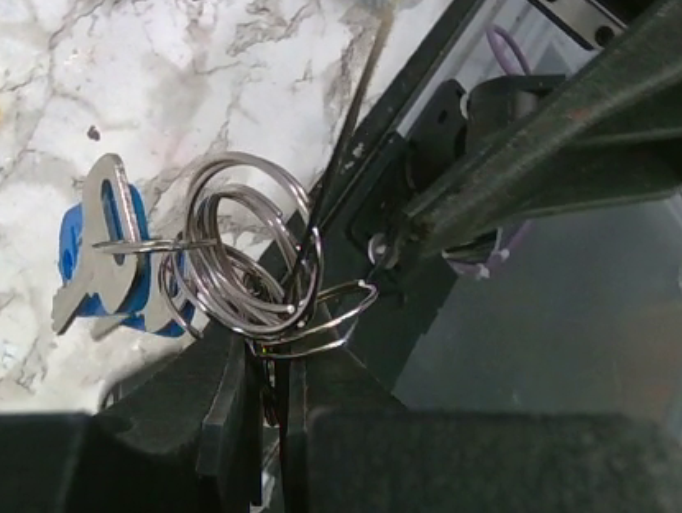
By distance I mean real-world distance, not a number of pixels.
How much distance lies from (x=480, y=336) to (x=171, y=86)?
0.34 m

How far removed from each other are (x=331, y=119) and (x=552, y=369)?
32.8 centimetres

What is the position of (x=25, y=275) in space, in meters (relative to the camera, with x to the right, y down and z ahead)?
(-0.184, 0.011, 0.365)

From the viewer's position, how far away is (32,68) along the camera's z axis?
1.239 ft

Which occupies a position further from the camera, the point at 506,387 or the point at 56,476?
the point at 506,387

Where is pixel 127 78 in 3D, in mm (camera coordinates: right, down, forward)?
(-141, -118, 414)

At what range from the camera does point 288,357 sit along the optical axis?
10.2cm

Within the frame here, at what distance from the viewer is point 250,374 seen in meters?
0.10

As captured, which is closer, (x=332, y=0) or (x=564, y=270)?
(x=332, y=0)

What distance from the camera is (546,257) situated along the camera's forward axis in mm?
650

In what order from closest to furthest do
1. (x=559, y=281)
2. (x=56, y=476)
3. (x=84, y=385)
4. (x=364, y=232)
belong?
(x=56, y=476) < (x=84, y=385) < (x=364, y=232) < (x=559, y=281)

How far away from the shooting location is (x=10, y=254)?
1.187ft

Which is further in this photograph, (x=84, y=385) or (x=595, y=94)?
(x=84, y=385)

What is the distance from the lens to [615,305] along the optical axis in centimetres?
71.3

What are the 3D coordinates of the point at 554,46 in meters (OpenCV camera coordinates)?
(0.236, -0.232, 0.709)

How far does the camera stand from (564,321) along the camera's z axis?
65.6 cm

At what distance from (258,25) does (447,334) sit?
0.30 m

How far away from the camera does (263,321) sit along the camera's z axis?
110 millimetres

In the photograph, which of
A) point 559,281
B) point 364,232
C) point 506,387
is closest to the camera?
point 364,232

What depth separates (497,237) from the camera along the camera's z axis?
0.61 meters

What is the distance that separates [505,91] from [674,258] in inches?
18.58

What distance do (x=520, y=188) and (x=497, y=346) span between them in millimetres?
479

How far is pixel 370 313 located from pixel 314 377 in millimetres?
421
